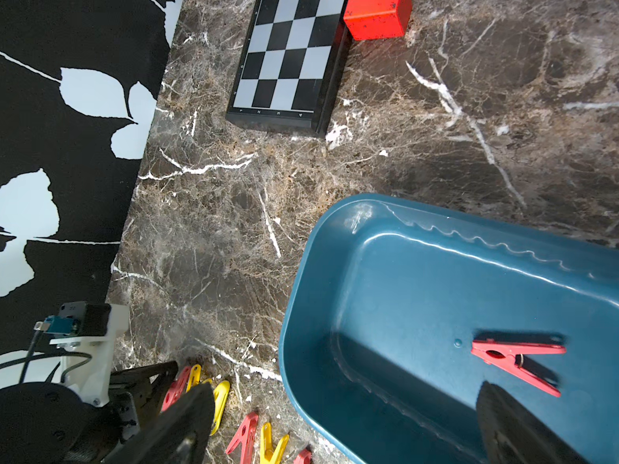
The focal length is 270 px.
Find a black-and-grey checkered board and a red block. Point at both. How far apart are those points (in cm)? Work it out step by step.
Black-and-grey checkered board: pixel (296, 25), depth ~ 29.6 cm
Red block: pixel (375, 18), depth ~ 25.5 cm
Gap in the image plane ~ 8.7 cm
Depth gap = 29.6 - 25.5 = 4.1 cm
Straight-line distance = sqrt(gap in the image plane**2 + depth gap**2) = sqrt(8.7**2 + 4.1**2) = 9.6 cm
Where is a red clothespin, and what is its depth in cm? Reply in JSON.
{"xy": [498, 354], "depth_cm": 19.5}
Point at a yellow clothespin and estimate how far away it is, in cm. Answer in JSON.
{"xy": [269, 456], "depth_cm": 27.8}
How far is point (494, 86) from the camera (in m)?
0.22
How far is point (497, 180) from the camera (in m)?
0.21
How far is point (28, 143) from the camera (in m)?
0.41
